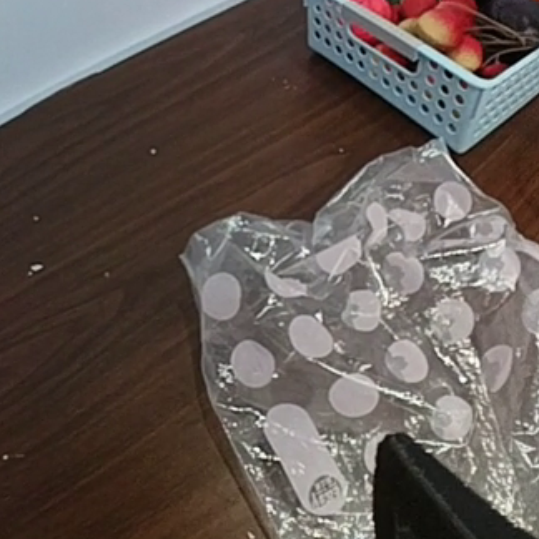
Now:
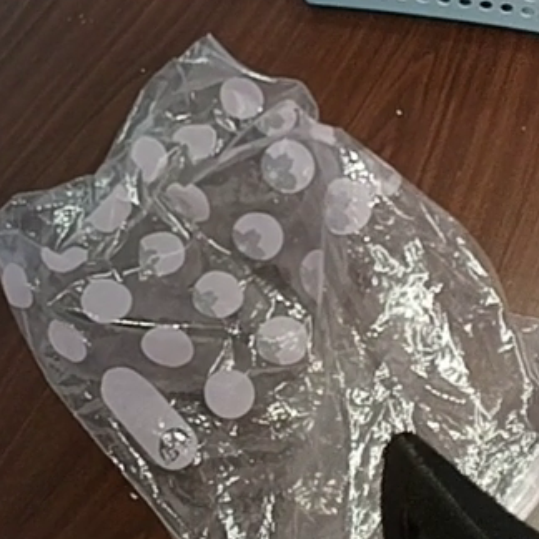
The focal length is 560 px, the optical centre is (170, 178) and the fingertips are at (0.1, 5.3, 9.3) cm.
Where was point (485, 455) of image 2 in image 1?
out of view
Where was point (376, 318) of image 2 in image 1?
[537, 415]
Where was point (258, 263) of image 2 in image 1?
[445, 344]
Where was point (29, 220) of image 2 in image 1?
[247, 239]
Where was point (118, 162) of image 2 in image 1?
[333, 219]
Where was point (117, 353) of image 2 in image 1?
[296, 390]
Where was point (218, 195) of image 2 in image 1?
[428, 275]
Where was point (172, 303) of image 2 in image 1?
[365, 358]
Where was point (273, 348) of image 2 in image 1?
[445, 421]
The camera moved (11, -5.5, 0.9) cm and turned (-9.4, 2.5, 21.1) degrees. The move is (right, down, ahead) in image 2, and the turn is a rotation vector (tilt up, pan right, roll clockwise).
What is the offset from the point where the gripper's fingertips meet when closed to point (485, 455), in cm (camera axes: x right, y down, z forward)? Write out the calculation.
Same point in image 1: out of view, so can't triangulate
Estimated depth ≈ 20.5 cm
Right of the camera ≈ 14.3 cm
Down from the camera ≈ 12.5 cm
From the fingertips = (right, down, depth) - fingertips = (14.3, 12.5, 20.5) - (0.1, 5.3, 9.3) = (14.2, 7.2, 11.2) cm
Between the fingers? no
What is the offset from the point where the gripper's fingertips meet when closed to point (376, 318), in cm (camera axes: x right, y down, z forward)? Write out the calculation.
Same point in image 1: (537, 415)
Lens distortion: too large to triangulate
Estimated depth ≈ 23.8 cm
Right of the camera ≈ 9.4 cm
Down from the camera ≈ 6.4 cm
From the fingertips = (right, down, depth) - fingertips = (9.4, 6.4, 23.8) - (0.1, 5.3, 9.3) = (9.3, 1.1, 14.5) cm
Between the fingers? no
